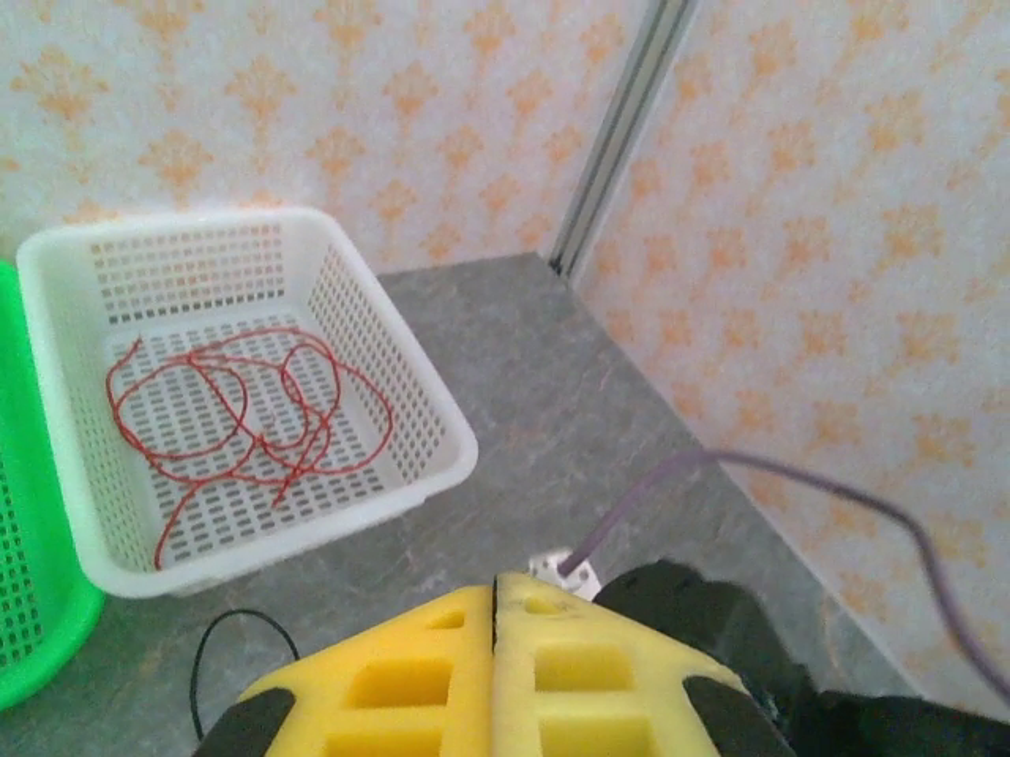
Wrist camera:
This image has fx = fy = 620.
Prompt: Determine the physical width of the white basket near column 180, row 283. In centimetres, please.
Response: Something like 26.7cm.

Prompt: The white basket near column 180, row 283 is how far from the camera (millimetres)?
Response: The camera is 588mm from the white basket near column 180, row 283.

